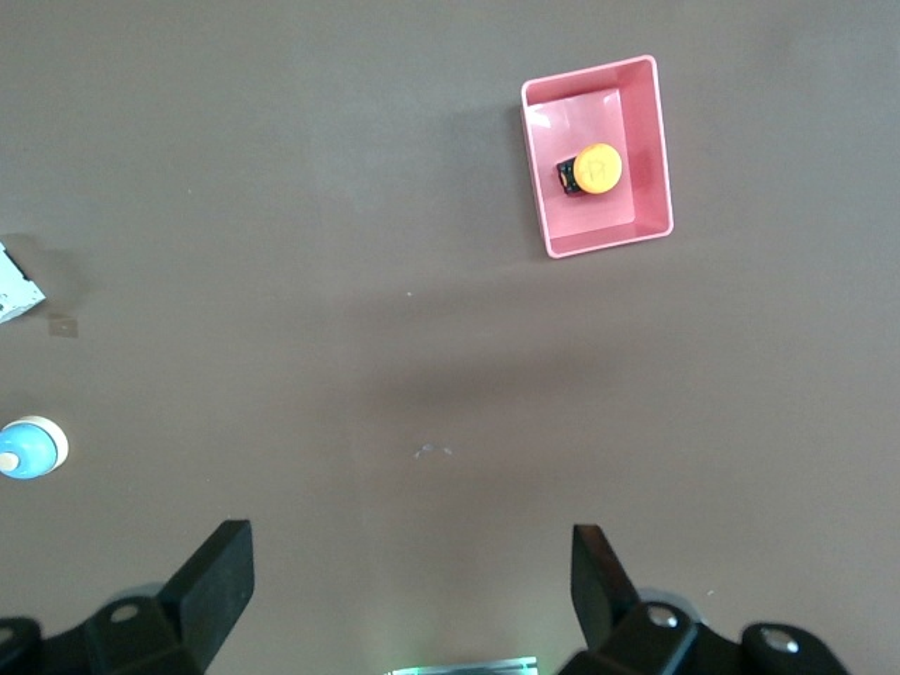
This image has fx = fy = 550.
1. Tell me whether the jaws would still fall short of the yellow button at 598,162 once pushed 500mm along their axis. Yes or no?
No.
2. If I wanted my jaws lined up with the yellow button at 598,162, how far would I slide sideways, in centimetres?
That's 13cm right.
